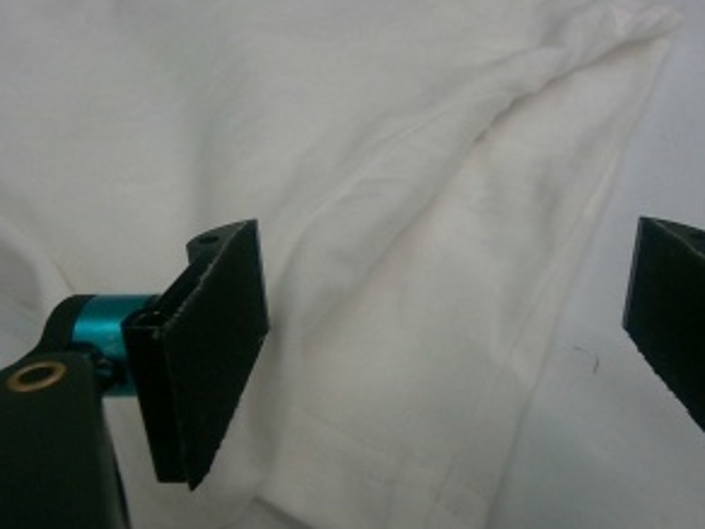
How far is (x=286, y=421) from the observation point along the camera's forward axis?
116 millimetres

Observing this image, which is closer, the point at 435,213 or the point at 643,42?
the point at 435,213

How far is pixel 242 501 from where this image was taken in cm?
10.6

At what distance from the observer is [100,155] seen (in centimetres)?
19.0

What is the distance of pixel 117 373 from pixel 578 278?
0.402 ft

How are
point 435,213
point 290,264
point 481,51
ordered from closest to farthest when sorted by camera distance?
point 290,264 → point 435,213 → point 481,51

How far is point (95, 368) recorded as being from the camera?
0.241 feet

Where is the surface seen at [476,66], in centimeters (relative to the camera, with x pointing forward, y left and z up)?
(23.2, -5.6, 9.0)

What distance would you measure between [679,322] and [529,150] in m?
0.123

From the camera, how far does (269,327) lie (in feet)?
0.417

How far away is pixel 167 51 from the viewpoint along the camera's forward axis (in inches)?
9.73

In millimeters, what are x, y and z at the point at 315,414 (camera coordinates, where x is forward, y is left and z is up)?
(117, 8, -33)

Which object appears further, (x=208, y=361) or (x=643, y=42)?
(x=643, y=42)

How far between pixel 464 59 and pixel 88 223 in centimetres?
17.1

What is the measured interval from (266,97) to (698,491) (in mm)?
193

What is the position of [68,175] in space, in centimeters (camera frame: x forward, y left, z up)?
(18.3, 9.5, 3.0)

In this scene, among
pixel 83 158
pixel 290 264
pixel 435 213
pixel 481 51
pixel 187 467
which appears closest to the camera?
pixel 187 467

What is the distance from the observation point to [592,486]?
4.18 inches

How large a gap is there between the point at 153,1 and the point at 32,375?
28.0 cm

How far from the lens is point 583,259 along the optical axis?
15.2 cm

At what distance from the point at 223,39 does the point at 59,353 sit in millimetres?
222

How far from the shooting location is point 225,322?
0.085 metres

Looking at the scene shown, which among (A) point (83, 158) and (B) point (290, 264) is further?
(A) point (83, 158)
